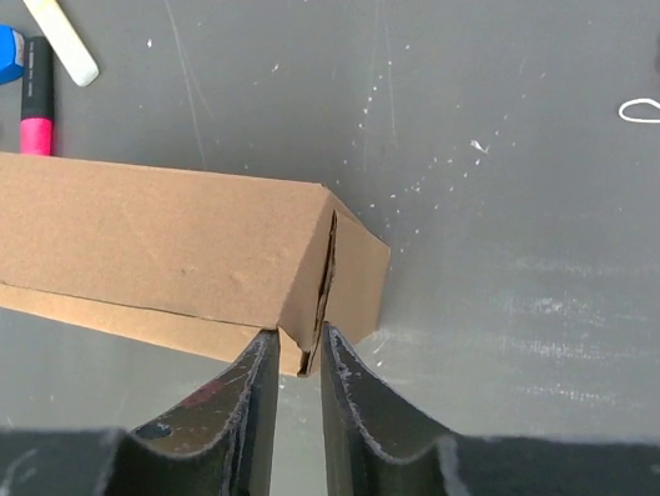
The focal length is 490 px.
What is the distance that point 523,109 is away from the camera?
1.094 feet

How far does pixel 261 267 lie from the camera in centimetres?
16.2

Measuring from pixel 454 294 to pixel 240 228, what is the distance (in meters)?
0.207

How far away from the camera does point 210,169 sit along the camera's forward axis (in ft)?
1.250

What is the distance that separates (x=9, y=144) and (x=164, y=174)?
0.335m

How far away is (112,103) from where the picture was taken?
0.403 metres

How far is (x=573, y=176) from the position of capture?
0.324 meters

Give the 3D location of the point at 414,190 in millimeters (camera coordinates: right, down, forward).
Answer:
(59, -40, 346)

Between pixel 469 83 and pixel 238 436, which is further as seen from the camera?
pixel 469 83

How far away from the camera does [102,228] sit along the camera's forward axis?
7.08 inches

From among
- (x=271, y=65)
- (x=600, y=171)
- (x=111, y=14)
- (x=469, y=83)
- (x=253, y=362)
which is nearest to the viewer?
(x=253, y=362)

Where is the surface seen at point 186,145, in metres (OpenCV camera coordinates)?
(-0.114, -0.081, 0.387)

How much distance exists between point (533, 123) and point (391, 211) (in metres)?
0.110

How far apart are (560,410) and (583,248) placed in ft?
0.349

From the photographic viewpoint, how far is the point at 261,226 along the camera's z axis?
0.551 ft

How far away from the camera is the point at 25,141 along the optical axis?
40.1 cm

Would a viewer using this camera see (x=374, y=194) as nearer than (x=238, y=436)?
No

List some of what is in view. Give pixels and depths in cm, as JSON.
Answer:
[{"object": "box", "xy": [126, 221], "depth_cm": 17.9}]
